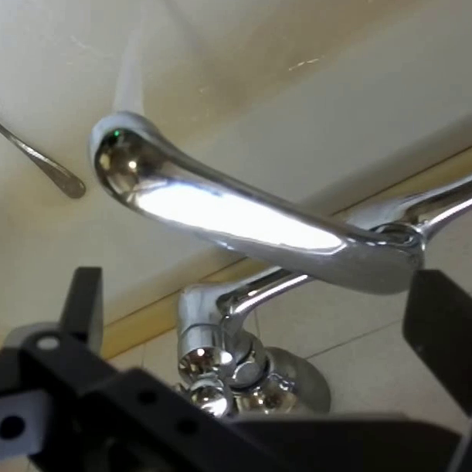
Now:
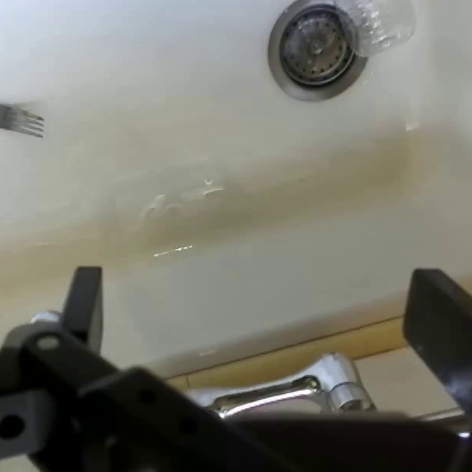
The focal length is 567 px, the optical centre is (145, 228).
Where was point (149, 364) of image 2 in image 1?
[292, 210]
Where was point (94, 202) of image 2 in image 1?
[180, 33]
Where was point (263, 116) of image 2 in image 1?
out of view
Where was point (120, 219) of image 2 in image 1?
[218, 47]
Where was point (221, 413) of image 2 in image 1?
[417, 228]
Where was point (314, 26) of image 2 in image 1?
out of view
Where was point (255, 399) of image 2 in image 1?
out of view
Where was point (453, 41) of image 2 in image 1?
out of view
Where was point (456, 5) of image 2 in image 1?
out of view
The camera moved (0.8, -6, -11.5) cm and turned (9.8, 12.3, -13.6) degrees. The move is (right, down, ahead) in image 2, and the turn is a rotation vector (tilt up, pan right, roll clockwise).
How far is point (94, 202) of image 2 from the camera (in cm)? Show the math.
Match in image 1: (180, 33)
Lens distortion: small
Without the rotation = (180, 33) rotated by (-9.8, -12.3, 13.6) degrees = (92, 134)
Parallax in y = 134 − 202 = -68 px
Pixels from centre = 134 − 228 = -94 px
Depth = (focal length × move down − pixels from centre × move ahead) ÷ parallax = (567 × (-6) − (-94) × (-11.5)) ÷ (-68) = (-3402 − 1081) ÷ (-68) = -4483 ÷ (-68) = 65.9 cm
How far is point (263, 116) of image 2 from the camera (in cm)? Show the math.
Match in image 1: out of view, so can't triangulate
Estimated depth ≈ 63.1 cm
